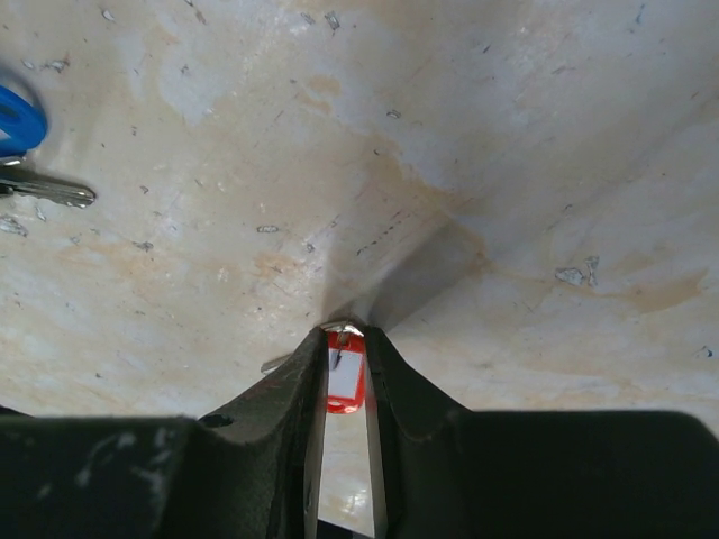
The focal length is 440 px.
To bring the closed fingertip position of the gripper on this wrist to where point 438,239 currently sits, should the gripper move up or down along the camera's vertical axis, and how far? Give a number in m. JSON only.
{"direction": "up", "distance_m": 0.029}

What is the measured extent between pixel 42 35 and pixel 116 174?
3.5 centimetres

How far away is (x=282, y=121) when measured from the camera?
0.101m

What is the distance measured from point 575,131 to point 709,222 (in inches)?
1.72

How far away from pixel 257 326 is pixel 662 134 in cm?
13.0

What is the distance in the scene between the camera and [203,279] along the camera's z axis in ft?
0.472

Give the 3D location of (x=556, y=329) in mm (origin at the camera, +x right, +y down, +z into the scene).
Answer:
(63, 18, 139)

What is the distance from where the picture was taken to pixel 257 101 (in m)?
0.098

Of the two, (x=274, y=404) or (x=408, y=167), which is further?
(x=408, y=167)

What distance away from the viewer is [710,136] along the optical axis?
0.297 feet

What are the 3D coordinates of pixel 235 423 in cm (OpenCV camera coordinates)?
(-1.9, 2.4, 6.9)

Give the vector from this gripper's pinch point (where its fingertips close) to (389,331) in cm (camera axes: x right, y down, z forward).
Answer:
(1.4, 0.0, 0.2)

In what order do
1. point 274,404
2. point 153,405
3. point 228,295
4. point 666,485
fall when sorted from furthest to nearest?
point 153,405, point 228,295, point 274,404, point 666,485

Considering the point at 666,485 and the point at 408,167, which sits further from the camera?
the point at 408,167

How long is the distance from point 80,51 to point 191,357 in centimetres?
12.0

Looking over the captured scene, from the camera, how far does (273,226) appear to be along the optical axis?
124mm

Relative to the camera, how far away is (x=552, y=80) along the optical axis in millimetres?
87

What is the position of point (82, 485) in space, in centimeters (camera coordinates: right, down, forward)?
(-1.9, 1.5, 3.0)

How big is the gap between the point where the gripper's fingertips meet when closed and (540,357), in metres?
0.067

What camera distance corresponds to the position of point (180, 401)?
0.211m

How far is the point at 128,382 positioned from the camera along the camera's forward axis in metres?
0.204

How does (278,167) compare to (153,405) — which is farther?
(153,405)

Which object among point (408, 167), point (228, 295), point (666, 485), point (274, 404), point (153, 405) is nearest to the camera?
point (666, 485)

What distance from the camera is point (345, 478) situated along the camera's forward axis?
0.256 meters

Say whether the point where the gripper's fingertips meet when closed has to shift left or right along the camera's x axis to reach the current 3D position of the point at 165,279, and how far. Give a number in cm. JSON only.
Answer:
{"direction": "left", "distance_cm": 6.1}

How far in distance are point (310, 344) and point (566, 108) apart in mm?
83
